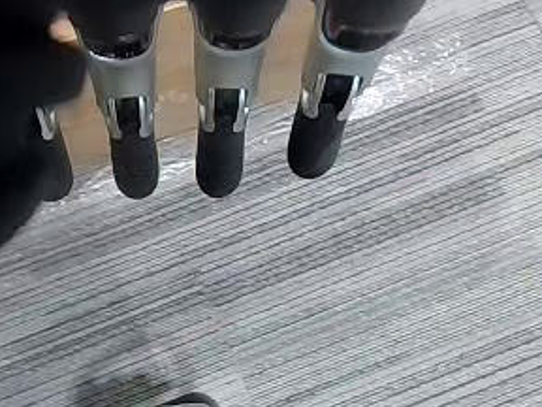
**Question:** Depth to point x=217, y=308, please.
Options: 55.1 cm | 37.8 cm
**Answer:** 55.1 cm

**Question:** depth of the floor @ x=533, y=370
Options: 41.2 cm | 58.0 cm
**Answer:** 58.0 cm

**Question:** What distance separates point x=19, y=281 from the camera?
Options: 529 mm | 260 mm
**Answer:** 529 mm

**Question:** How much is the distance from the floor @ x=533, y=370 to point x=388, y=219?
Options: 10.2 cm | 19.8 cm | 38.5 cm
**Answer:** 19.8 cm

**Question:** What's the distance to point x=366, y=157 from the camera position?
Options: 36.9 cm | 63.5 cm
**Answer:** 63.5 cm

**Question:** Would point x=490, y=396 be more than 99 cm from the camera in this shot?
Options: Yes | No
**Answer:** No

